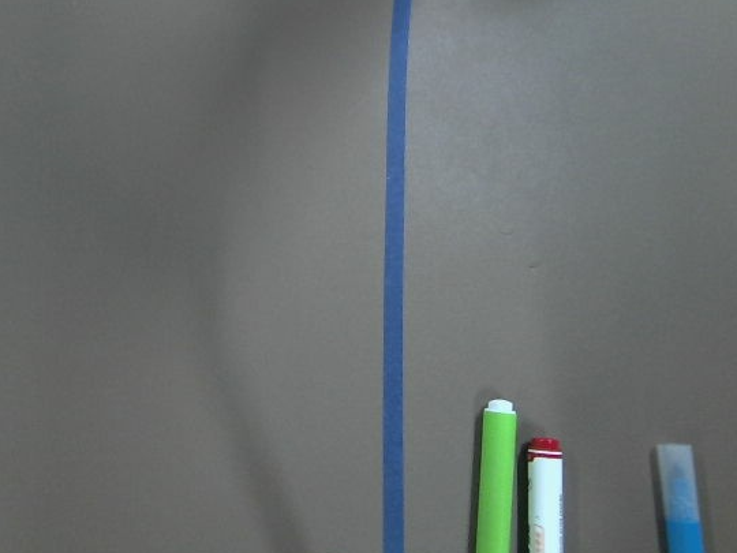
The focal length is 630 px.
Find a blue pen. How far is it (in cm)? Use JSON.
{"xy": [673, 456], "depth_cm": 31.2}
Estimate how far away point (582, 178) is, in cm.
35.2
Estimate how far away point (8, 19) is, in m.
0.343
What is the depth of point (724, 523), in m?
0.315
